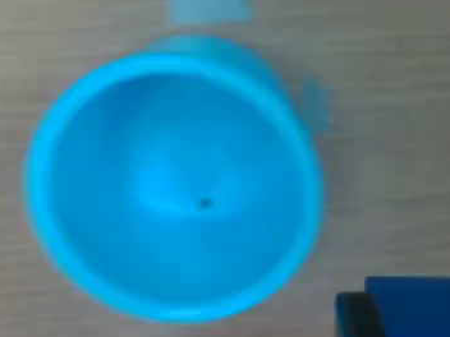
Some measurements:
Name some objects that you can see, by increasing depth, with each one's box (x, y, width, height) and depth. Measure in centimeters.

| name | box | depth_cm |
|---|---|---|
| light blue tape piece | [299, 78, 31, 56] | 33.2 |
| light blue cup | [26, 34, 297, 288] | 33.7 |

